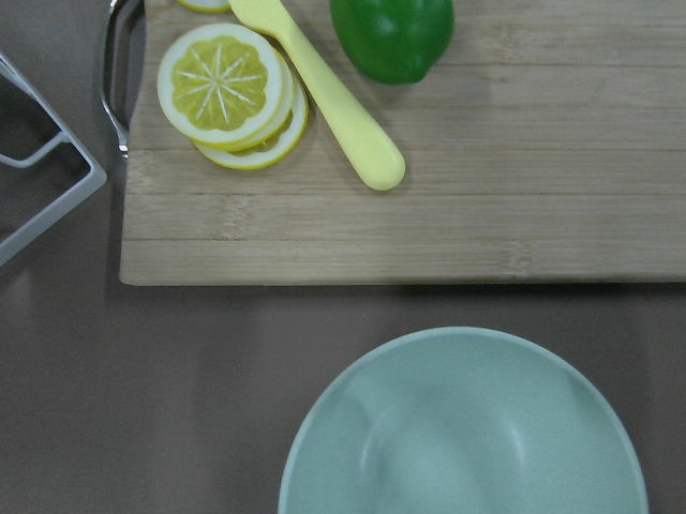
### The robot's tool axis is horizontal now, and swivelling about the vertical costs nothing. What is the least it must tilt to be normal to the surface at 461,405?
67°

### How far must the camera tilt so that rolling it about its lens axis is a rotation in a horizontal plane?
8°

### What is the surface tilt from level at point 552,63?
1°

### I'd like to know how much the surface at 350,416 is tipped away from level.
58°

